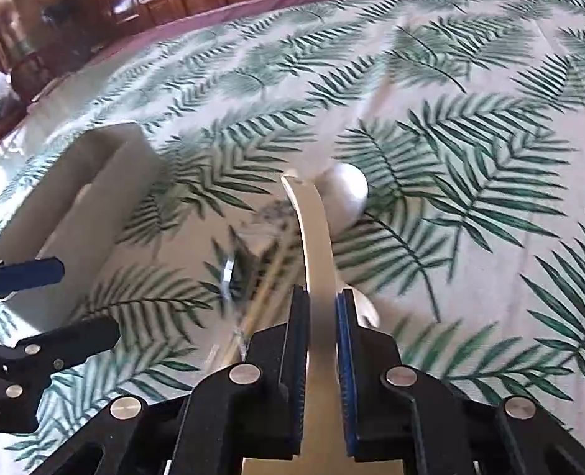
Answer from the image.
Guess how far the white spoon seen at (315, 260) is from the lens. Measure in inches. Reply in plain English.
Answer: Approximately 5.3 in.
What's the camera depth reading for the spot at pixel (411, 25) in inches? Reply in plain English.
Answer: It's roughly 15.9 in from the lens.
Going by depth from the camera, is the spot at pixel (75, 127) the nearer one relative to the spot at pixel (504, 301)? Yes or no?
Answer: No.
